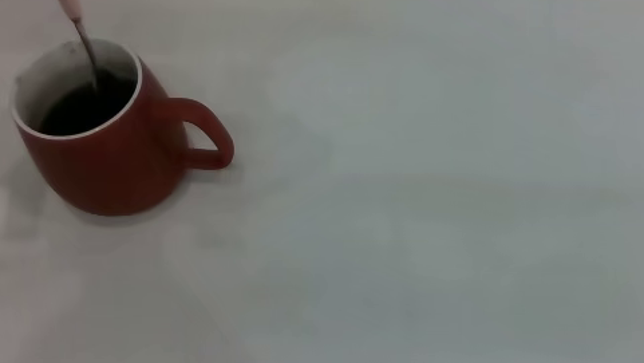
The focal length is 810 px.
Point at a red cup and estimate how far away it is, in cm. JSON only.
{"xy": [99, 164], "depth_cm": 51.8}
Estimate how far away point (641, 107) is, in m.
0.622
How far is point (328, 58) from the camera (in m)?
0.645
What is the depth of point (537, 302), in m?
0.539
